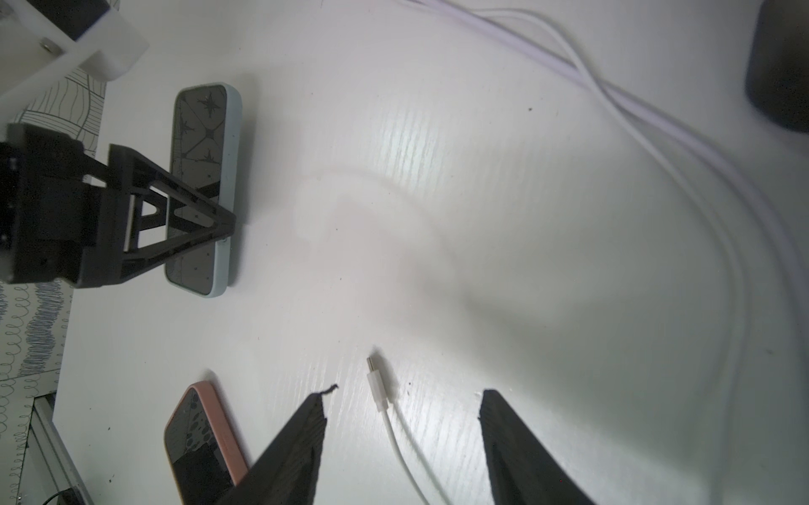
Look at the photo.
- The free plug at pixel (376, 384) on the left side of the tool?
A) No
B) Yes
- B
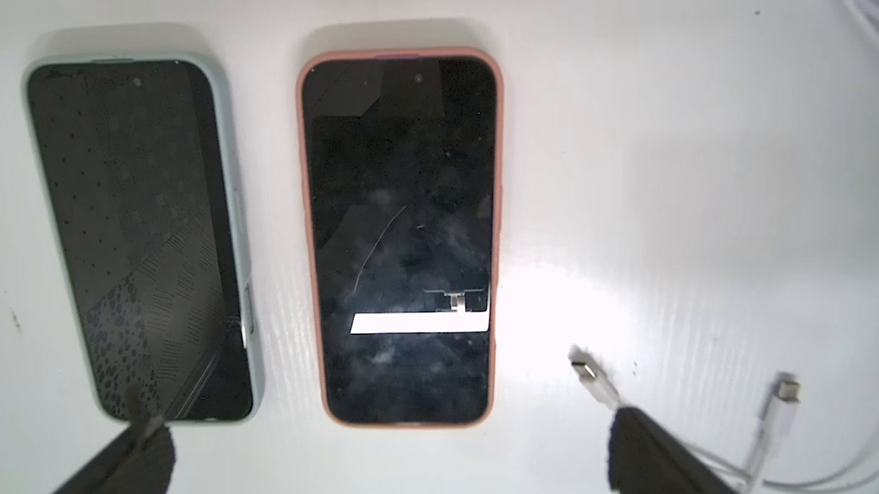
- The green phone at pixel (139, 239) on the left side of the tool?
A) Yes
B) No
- A
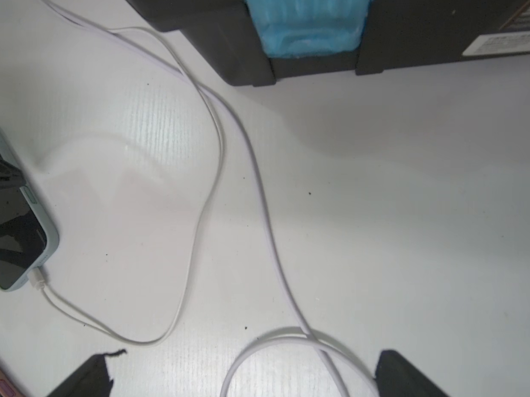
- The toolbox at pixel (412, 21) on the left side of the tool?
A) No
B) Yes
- A
